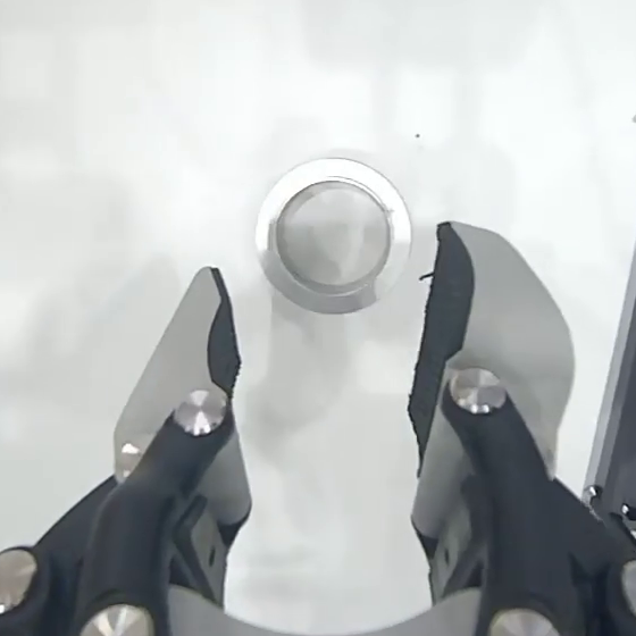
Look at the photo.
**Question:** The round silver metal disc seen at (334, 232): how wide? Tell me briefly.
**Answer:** The round silver metal disc seen at (334, 232) has a width of 0.048 m.

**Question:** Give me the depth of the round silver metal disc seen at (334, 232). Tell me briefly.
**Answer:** The depth of the round silver metal disc seen at (334, 232) is 0.179 m.

